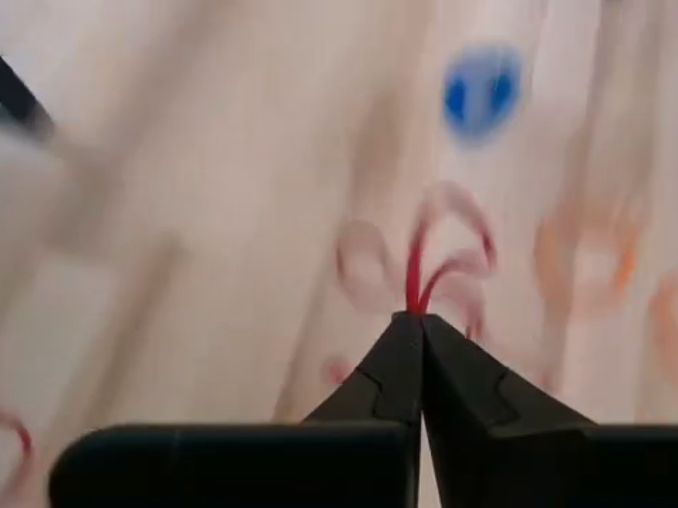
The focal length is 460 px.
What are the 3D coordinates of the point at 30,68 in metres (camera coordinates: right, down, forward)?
(-0.169, -0.102, 0.266)

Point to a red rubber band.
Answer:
(415, 268)

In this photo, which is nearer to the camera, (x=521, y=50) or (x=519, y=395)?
(x=519, y=395)

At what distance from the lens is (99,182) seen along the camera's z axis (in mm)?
248

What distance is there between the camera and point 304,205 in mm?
252

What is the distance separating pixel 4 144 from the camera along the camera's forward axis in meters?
0.251

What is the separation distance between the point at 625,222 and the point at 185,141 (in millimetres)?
261

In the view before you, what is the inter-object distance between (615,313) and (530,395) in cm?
22.2

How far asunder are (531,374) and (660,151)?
0.178 meters

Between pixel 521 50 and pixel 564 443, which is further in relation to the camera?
pixel 521 50

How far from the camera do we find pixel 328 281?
0.785 ft

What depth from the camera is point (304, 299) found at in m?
0.236

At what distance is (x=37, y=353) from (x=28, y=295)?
0.028 metres

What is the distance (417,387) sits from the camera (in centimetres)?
7.0

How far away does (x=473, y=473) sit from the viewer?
0.203 feet

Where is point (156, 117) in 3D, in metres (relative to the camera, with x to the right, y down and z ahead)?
(-0.101, -0.075, 0.263)

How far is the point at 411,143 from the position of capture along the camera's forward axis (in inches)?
10.60

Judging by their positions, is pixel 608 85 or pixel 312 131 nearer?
pixel 312 131
